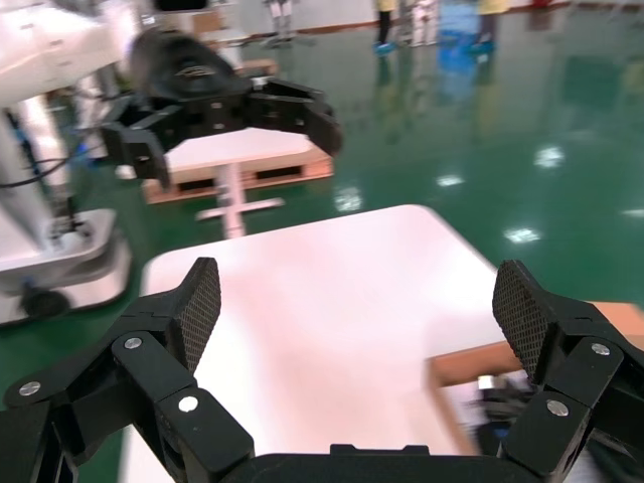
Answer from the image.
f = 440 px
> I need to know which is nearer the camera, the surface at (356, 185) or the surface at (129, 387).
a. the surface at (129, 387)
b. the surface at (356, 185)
a
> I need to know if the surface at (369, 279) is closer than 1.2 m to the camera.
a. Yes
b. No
a
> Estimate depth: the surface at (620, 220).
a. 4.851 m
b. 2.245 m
b
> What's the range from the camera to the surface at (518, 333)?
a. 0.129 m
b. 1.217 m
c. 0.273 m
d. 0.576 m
a
